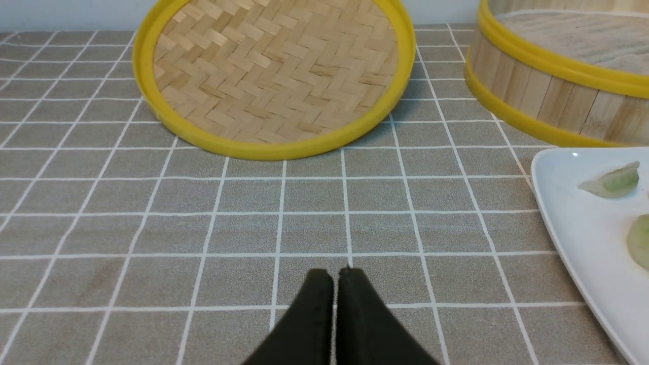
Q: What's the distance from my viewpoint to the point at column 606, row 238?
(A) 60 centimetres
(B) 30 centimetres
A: B
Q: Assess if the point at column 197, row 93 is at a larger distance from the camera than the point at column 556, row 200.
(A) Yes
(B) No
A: A
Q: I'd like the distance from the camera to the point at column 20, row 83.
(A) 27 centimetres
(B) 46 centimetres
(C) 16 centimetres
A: B
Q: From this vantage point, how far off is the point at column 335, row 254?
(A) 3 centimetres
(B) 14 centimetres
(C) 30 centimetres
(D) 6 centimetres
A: C
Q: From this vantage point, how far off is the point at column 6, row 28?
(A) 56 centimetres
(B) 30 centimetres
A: A
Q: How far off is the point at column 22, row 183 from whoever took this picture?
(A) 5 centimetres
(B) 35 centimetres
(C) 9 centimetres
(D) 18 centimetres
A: B
